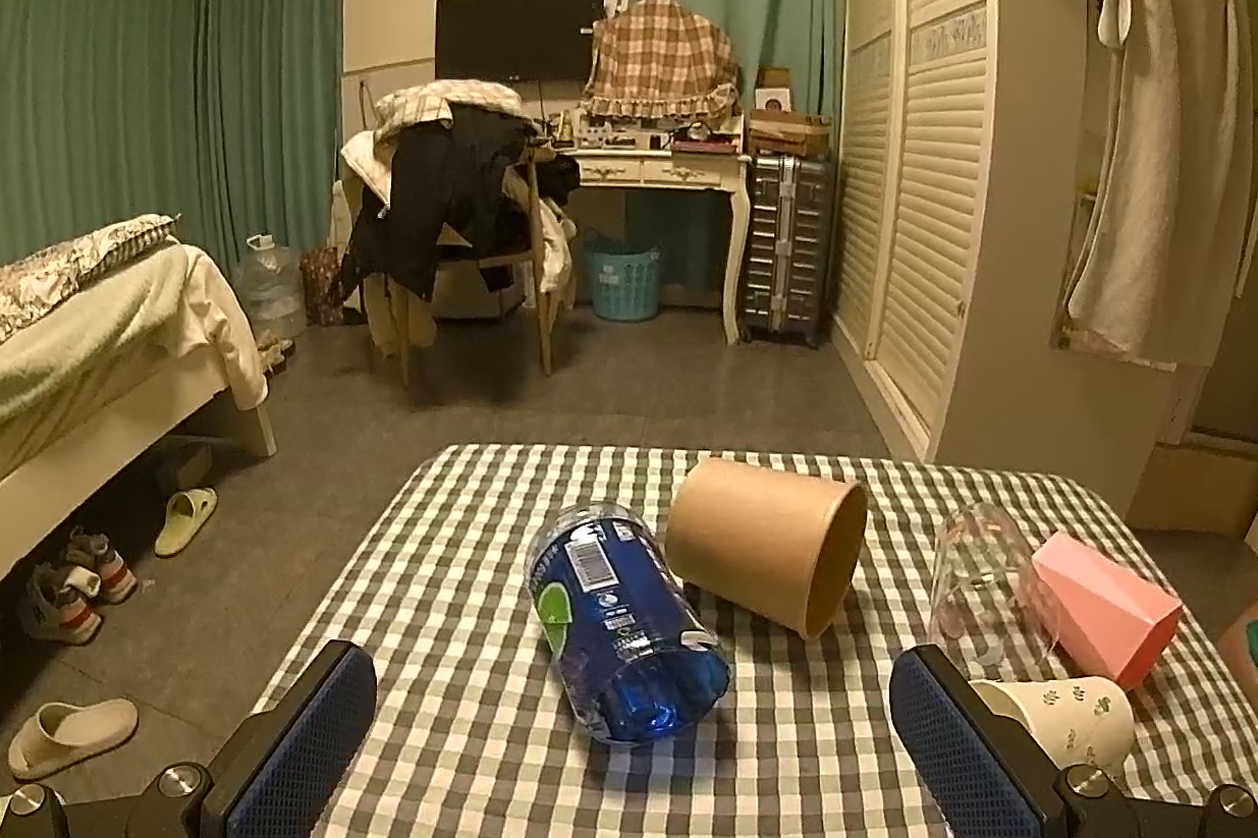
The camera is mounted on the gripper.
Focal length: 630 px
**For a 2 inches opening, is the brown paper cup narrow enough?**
No.

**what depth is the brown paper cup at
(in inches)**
11.6

